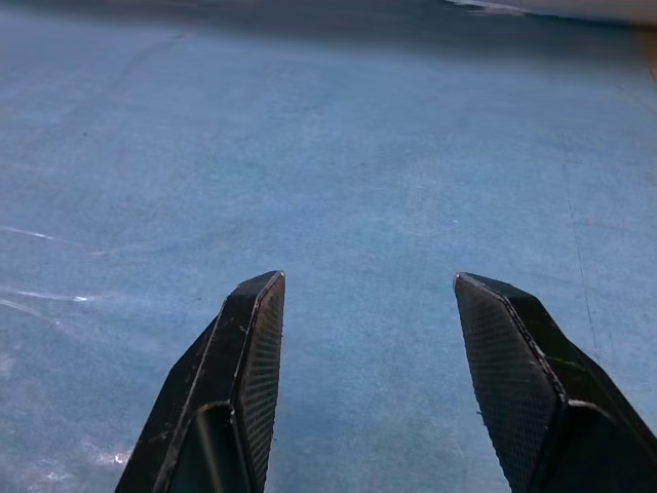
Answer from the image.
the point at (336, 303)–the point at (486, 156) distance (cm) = 12.6
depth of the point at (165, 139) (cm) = 23.2
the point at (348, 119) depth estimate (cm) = 24.5
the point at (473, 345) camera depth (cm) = 9.6
